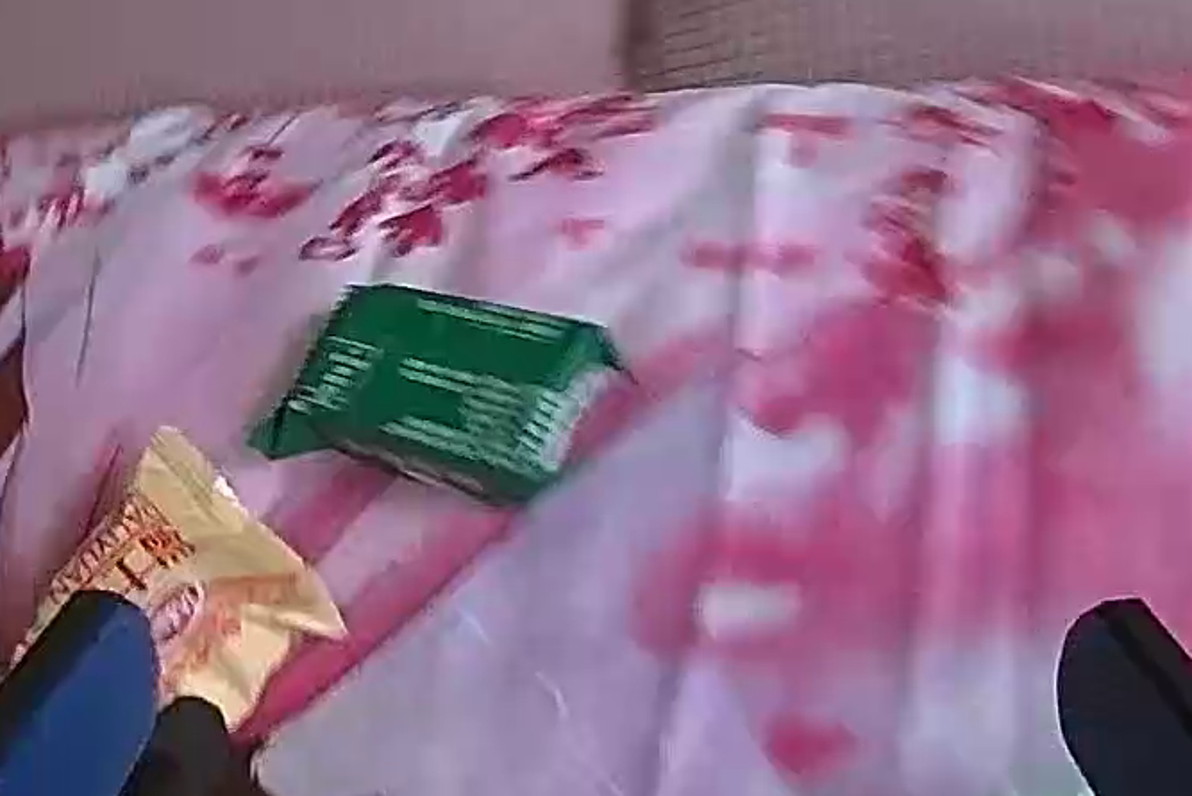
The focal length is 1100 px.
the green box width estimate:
44 mm
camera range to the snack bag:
213 mm
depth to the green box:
240 mm
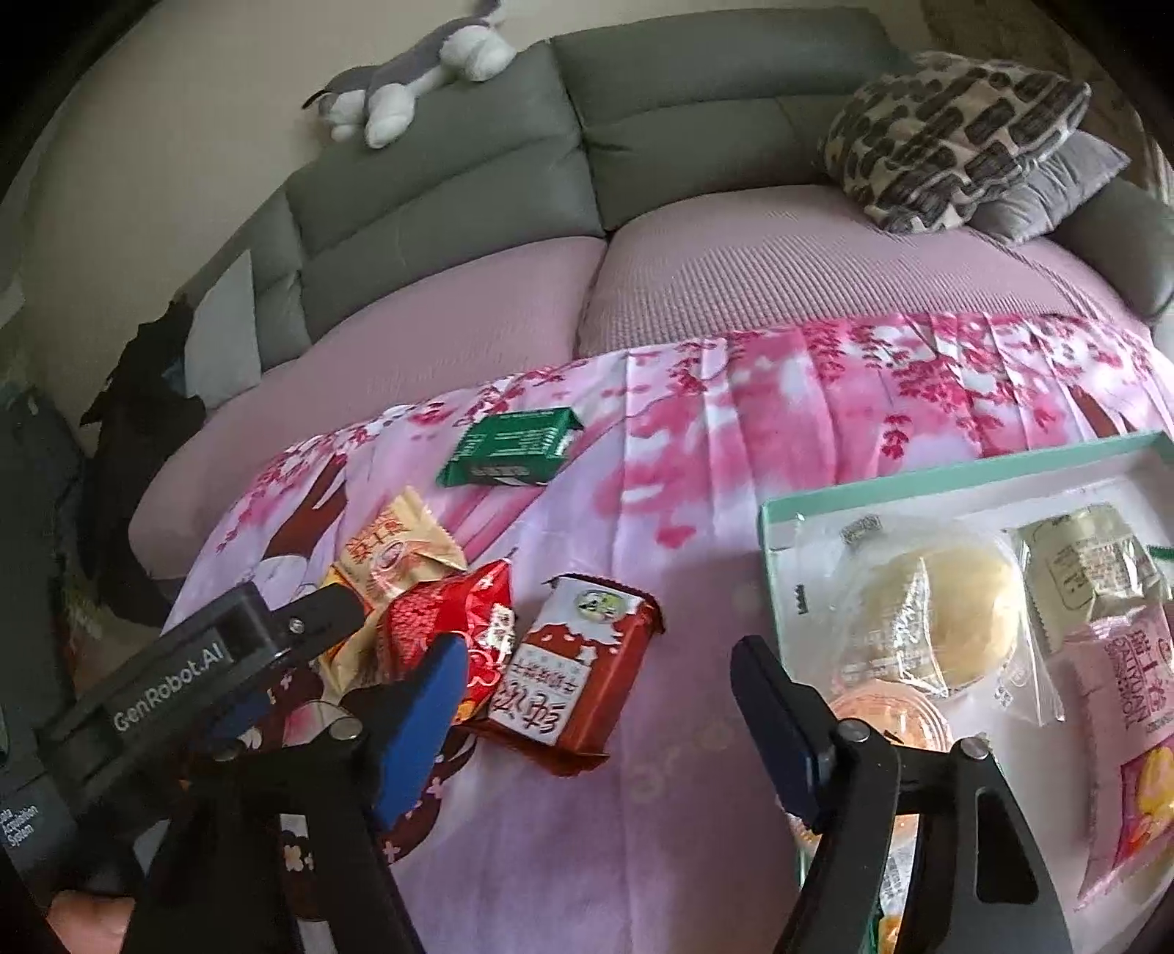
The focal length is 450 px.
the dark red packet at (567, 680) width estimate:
44 mm
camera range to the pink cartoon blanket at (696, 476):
213 mm
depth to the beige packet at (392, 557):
199 mm
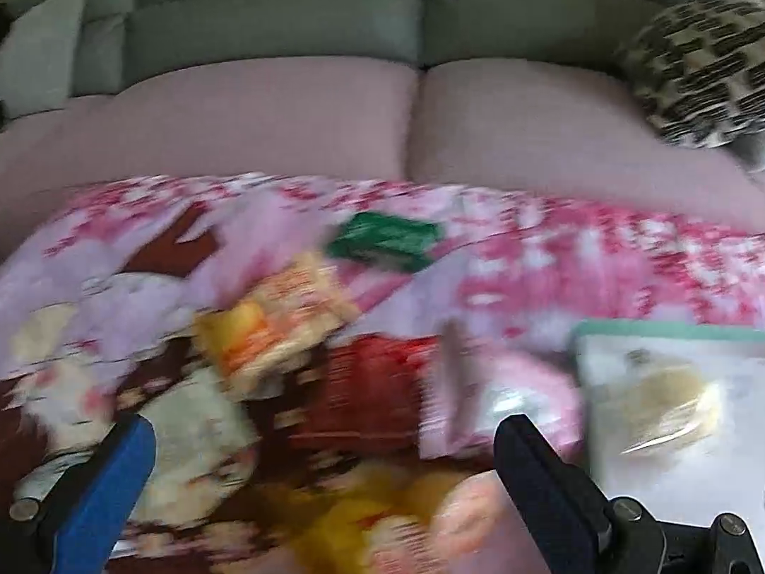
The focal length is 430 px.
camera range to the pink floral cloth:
307 mm
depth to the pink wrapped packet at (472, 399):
164 mm
